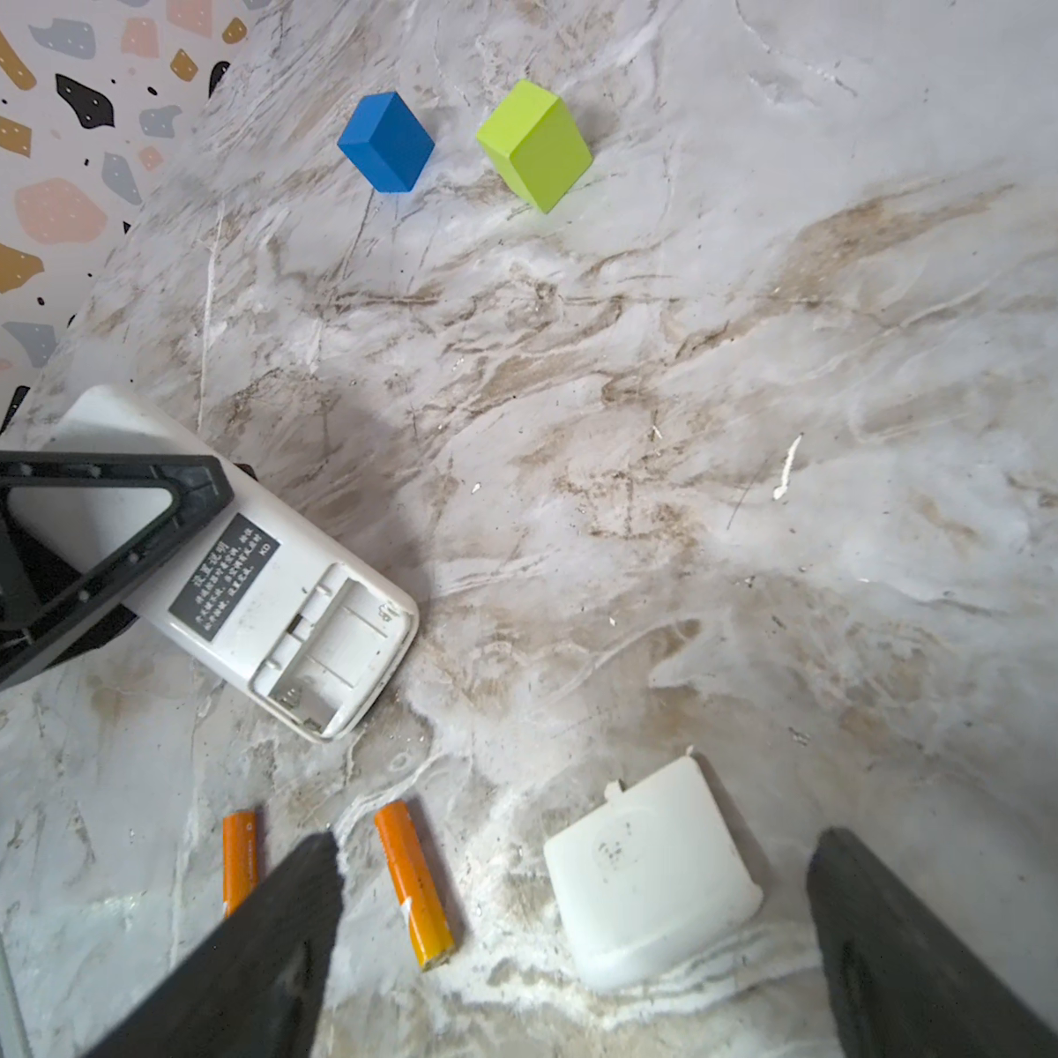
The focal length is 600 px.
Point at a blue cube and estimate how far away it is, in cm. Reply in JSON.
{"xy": [387, 145], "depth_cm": 29.8}
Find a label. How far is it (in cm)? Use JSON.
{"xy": [240, 553], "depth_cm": 19.7}
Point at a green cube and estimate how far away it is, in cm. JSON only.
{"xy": [528, 137], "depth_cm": 23.1}
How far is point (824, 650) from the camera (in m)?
0.147
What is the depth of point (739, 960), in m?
0.134
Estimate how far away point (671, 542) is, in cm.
17.6
